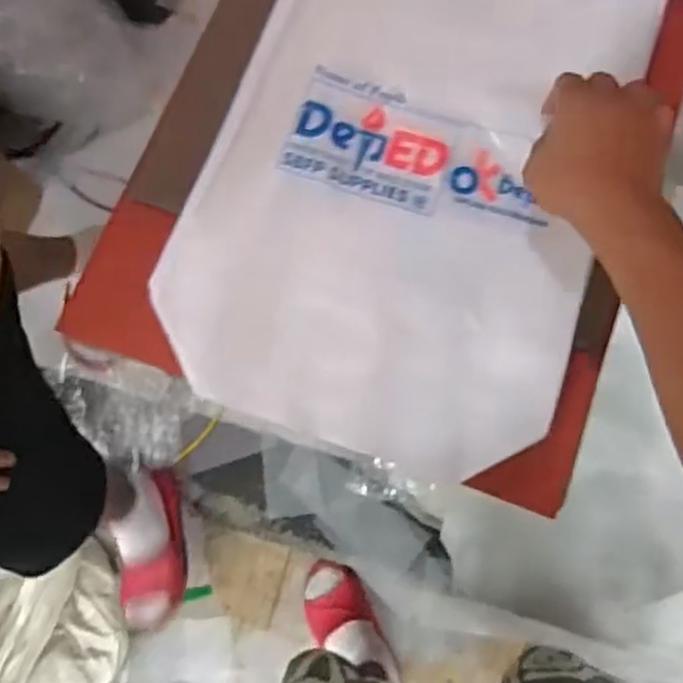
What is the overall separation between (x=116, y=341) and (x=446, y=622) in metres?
0.970

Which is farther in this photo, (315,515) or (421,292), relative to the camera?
(315,515)

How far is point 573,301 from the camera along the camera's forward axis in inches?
20.20

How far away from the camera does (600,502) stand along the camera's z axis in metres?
0.821

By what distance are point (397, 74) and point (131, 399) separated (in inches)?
37.55

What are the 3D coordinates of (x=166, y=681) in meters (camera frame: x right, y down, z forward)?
(-0.312, 0.617, 1.405)

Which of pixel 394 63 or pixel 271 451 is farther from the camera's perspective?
pixel 271 451

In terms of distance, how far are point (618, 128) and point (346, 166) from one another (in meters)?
0.215

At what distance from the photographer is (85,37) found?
4.560 ft

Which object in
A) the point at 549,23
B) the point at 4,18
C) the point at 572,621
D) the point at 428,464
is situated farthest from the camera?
the point at 4,18

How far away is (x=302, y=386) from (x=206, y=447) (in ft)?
2.953

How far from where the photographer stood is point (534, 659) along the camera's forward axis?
33.94 inches

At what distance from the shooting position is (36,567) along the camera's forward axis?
883mm

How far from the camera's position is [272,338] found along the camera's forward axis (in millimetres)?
542

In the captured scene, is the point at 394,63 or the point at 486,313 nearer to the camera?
the point at 486,313

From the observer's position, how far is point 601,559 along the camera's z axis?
82.7cm

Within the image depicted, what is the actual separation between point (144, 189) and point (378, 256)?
0.206m

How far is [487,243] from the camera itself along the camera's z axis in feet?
1.803

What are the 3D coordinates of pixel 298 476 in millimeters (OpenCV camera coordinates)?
(-73, 244, 1362)

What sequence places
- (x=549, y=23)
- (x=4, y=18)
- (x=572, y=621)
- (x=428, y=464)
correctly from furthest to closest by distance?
1. (x=4, y=18)
2. (x=572, y=621)
3. (x=549, y=23)
4. (x=428, y=464)

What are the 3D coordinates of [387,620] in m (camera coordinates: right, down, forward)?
(0.087, 0.495, 1.336)

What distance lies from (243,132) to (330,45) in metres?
0.105

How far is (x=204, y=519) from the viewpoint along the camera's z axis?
140.7 centimetres
